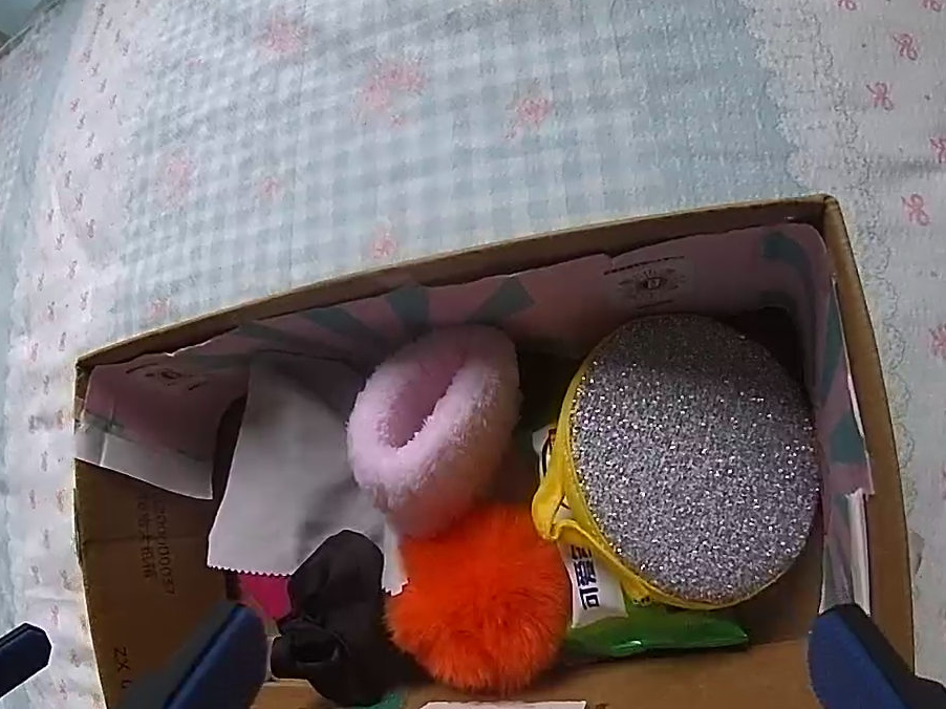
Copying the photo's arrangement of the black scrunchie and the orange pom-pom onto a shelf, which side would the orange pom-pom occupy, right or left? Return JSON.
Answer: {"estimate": "right"}
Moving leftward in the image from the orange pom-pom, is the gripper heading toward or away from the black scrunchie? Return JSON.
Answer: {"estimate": "toward"}
